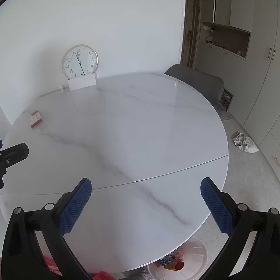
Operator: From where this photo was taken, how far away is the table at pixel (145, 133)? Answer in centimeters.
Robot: 49.0 centimeters
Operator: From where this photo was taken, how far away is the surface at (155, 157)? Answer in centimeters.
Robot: 41.9 centimeters
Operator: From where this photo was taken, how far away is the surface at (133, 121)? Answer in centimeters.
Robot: 53.6 centimeters
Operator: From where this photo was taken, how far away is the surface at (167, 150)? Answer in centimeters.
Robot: 43.6 centimeters
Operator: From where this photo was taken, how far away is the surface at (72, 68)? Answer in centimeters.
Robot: 71.7 centimeters
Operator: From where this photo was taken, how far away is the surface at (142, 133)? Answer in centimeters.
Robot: 49.2 centimeters
